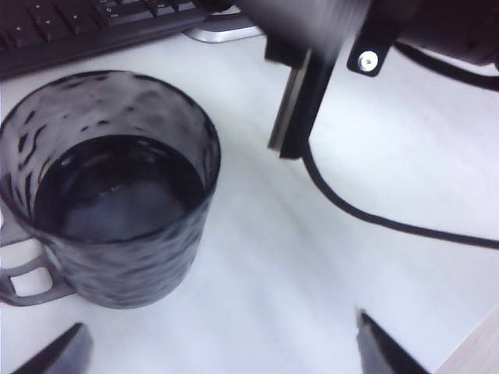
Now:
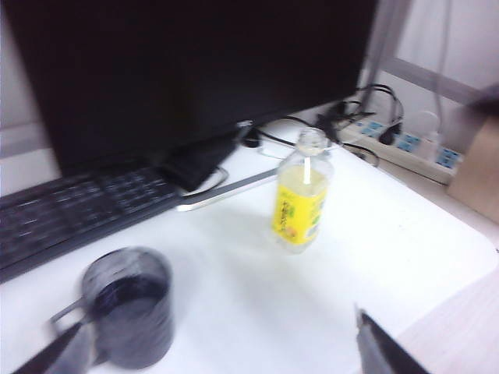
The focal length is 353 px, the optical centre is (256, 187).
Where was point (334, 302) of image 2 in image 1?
[441, 220]
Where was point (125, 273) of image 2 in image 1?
[107, 130]
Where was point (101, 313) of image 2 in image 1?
[61, 203]
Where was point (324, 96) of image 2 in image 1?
out of view
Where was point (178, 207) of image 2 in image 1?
[197, 33]
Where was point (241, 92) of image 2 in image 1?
out of view
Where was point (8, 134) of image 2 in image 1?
out of view
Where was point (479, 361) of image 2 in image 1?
out of view
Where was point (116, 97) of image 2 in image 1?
out of view
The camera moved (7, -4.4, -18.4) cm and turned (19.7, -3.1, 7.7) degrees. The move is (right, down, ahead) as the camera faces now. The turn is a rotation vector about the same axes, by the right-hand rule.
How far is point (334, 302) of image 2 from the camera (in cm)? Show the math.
Same point in image 1: (441, 220)
Lens distortion: small
Without the rotation = (441, 220) rotated by (-19.7, 3.1, -7.7) degrees = (496, 324)
Shift in x = 496 - 334 = 162 px
Pixels from centre = 496 - 256 = 240 px
Depth = (focal length * move right - pixels from centre * move ahead) / shift = (353 * 7 - 240 * (-18.4)) / 162 = (2471 - (-4416)) / 162 = 6887 / 162 = 42.5 cm
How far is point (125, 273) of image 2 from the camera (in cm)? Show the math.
Same point in image 1: (107, 130)
Lens distortion: small
Without the rotation = (107, 130) rotated by (-19.7, 3.1, -7.7) degrees = (129, 271)
Shift in x = 129 - 125 = 4 px, too small to triangulate
Estimated depth: about 35.4 cm
